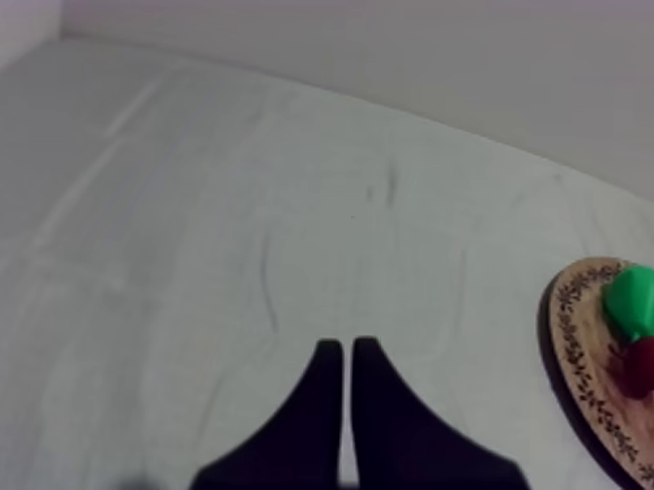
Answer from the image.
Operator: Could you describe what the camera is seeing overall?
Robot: The view shows a mostly empty, pale, scuffed surface with a plain wall behind it. A round, brown plate-like item with a dark floral border sits at the right edge, holding a green object and a dark red one. Two dark gripper fingers reach in from the bottom.
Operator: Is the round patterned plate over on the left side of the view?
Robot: No, the round patterned plate is on the right side, partly cut off by the edge.
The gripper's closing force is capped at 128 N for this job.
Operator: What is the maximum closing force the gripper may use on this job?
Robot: The gripper's closing force is capped at 128 N.
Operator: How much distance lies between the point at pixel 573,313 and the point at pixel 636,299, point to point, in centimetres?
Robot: 6.5 centimeters
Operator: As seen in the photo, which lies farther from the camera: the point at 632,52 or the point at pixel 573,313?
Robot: the point at 632,52
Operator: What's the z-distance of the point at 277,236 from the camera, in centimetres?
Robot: 42.1 centimeters
